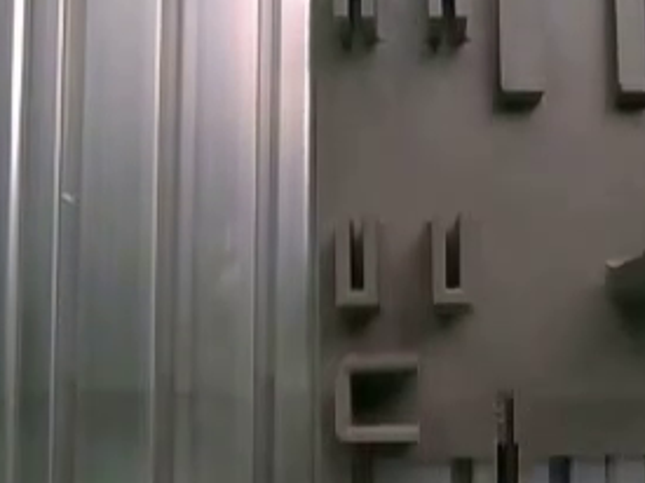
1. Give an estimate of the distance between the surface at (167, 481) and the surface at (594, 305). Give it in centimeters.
18.3 cm
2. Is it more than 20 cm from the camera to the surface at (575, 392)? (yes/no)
yes
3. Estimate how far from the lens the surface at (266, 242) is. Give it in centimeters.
38.2 cm
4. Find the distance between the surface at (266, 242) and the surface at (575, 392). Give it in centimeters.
13.8 cm
